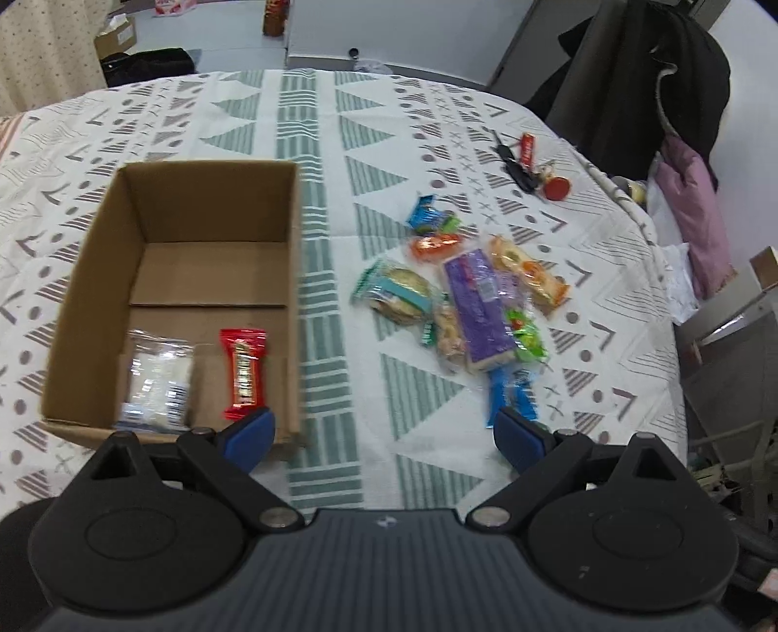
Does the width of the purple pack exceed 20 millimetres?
Yep.

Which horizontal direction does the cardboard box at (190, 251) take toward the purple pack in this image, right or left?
right

